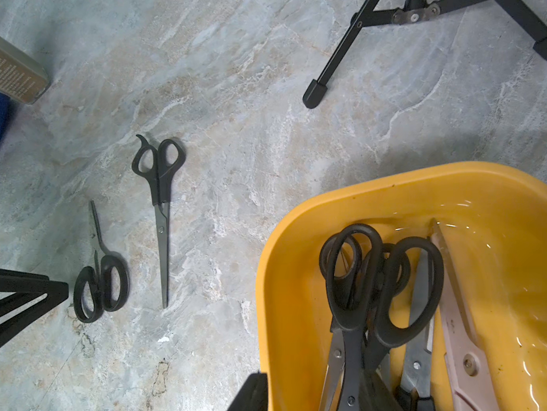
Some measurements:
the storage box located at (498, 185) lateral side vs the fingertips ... right
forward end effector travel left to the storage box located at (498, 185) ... 2.8 in
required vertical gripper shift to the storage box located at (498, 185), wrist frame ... 1.9 in up
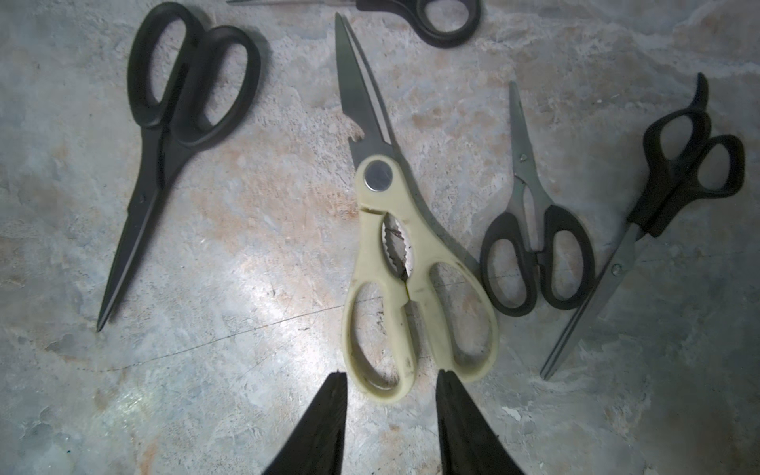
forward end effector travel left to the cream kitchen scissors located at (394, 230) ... 2.8 in
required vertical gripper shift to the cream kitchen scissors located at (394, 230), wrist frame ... 0.9 in up
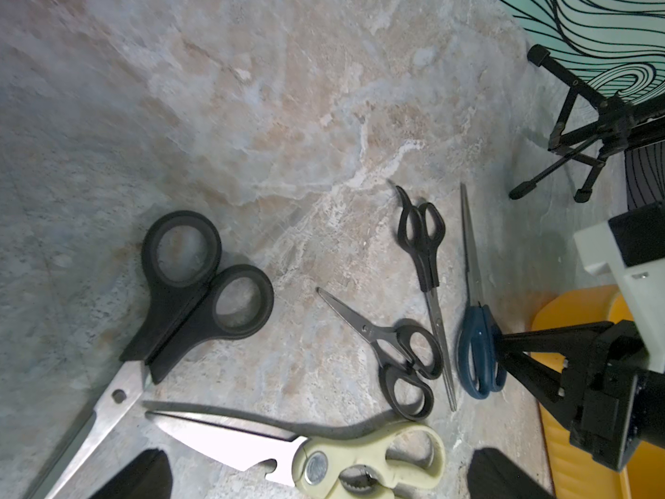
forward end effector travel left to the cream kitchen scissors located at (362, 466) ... 2.5 in
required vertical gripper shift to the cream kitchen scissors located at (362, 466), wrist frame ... 3.6 in down
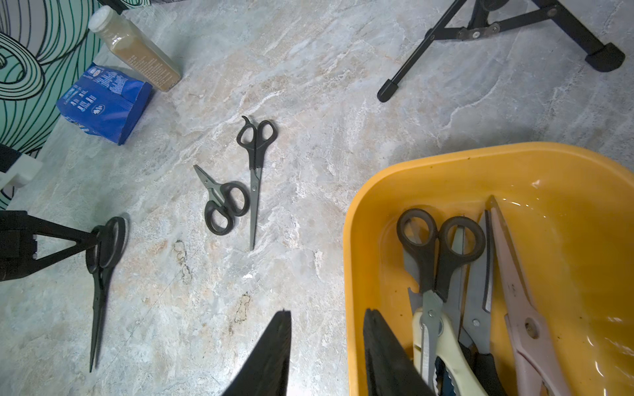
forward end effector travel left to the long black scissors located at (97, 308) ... 5.0 in
